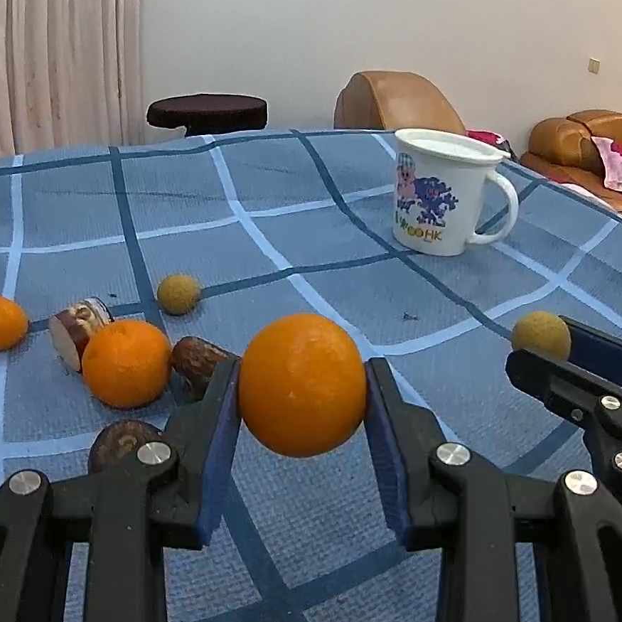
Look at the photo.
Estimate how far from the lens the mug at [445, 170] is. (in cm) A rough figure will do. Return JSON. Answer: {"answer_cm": 33}
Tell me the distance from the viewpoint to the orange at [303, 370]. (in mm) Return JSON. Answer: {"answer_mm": 102}
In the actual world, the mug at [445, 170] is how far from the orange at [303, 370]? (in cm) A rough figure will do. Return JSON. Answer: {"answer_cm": 28}
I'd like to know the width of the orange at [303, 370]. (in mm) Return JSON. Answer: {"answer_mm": 32}
